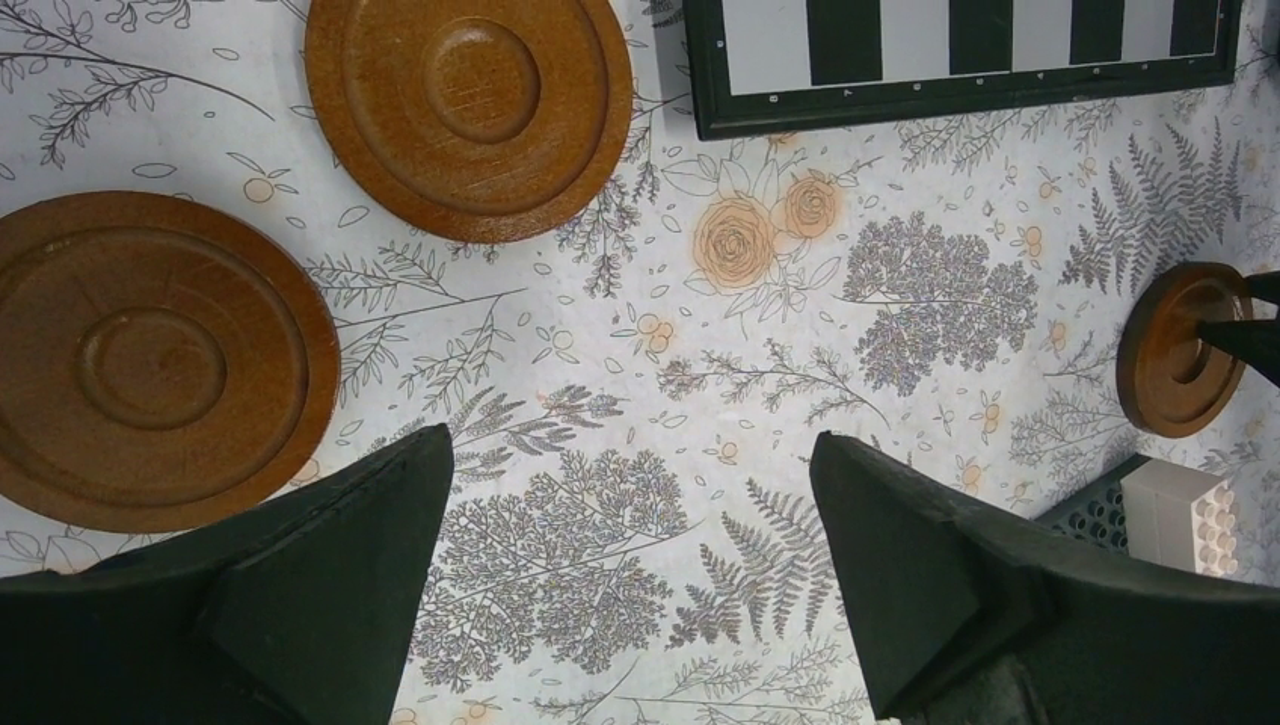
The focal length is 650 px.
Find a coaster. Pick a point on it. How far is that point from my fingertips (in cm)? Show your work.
Where the fingertips would meet: at (633, 451), depth ≈ 14.9 cm
Coaster: at (473, 89), depth ≈ 22.5 cm
Ahead = object depth - fingertip depth = 22.5 - 14.9 = 7.6 cm
Right of the fingertips ≈ -5.7 cm
Down from the fingertips ≈ -11.6 cm
Total distance = sqrt(ahead^2 + right^2 + down^2) = sqrt(7.6^2 + (-5.7)^2 + (-11.6)^2) = 15.0 cm
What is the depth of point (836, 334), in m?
0.307
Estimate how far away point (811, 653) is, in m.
0.341
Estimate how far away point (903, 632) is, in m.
0.102
